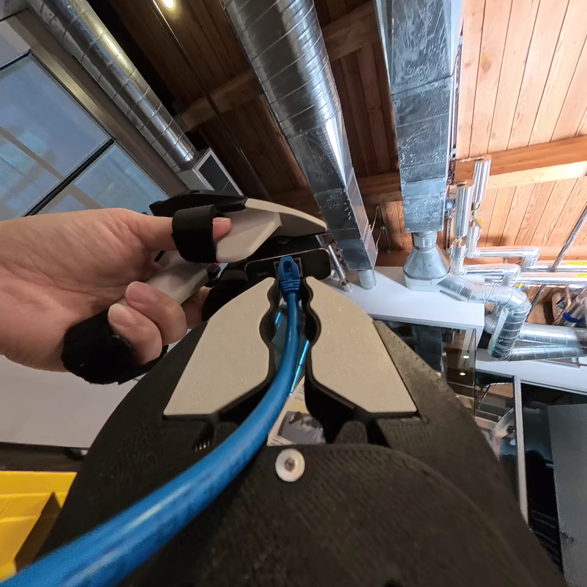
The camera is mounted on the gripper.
Say how far point (29,501) is from point (125,42). [centimetres] Reply in plain English.
Between point (29,501) and point (125,42), the distance is 330 cm.
How far does point (395,263) lie from the point of view of this shot? [centimetres] Reply in plain English.
Measured from the camera, point (395,263) is 336 cm away.
When you look at this picture and think about how far things are from the camera, which would you say is nearer, point (361,194) or point (374,105)? Reply in plain English.
Looking at point (361,194) and point (374,105), what sits nearer the lens is point (374,105).
Distance from camera to point (125,42) minus distance to point (29,501): what is it? [centimetres] Reply in plain English.
The extra depth of point (125,42) over point (29,501) is 183 cm.
Please tell me the depth of point (485,57) as seen from the camera. [centimetres] Reply in plain English.
Point (485,57) sits 165 cm from the camera.
Along the viewing direction, how far away is point (411,311)? [centimetres] Reply in plain English.
The range from the camera to point (411,311) is 290 cm.
Point (374,105) and point (361,194): distance? [centimetres] Reply in plain English.
The direct distance between point (374,105) and point (361,194) works out to 73 cm.
Taking depth into account, what's the distance between point (485,57) and point (411,311)? [centimetres] Reply in plain English.
The direct distance between point (485,57) and point (411,311) works out to 219 cm.
